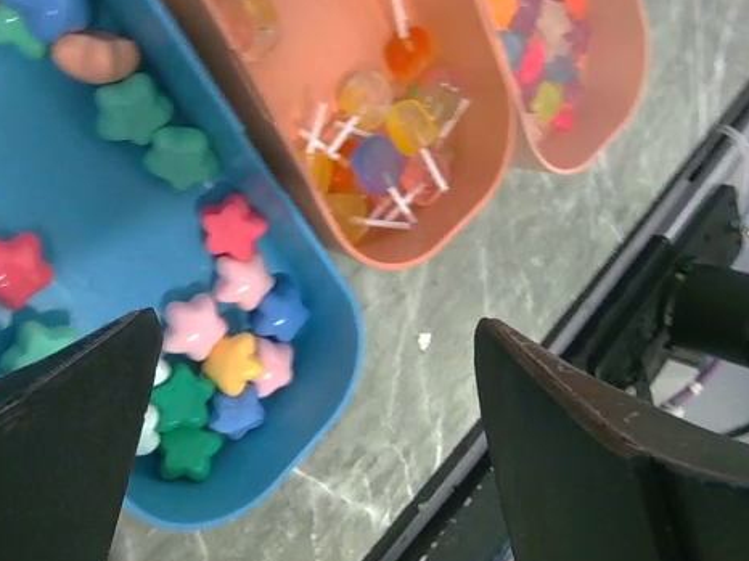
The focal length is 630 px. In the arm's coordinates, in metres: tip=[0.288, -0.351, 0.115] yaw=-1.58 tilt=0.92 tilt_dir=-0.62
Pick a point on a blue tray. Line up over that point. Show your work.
Blue tray: pixel (21, 163)
Where the gripper would land: (165, 268)
Error right in the image: about -0.044 m
Error up in the image: about 0.038 m
Image right, in the arm's axes = (cos(yaw), sin(yaw)) = (cos(-1.58), sin(-1.58)) = (-0.009, -1.000)
Image up, in the arm's axes = (-sin(yaw), cos(yaw)) = (1.000, -0.009)
Move = error right * image right + error up * image up = -0.044 * (-0.009, -1.000) + 0.038 * (1.000, -0.009) = (0.038, 0.044) m
New position = tip + move = (0.288, -0.351) + (0.038, 0.044) = (0.326, -0.307) m
Length of the move = sqrt(0.038^2 + 0.044^2) = 0.058 m
Lined up before moving (within 0.02 m)? 0.058 >= 0.02, so no
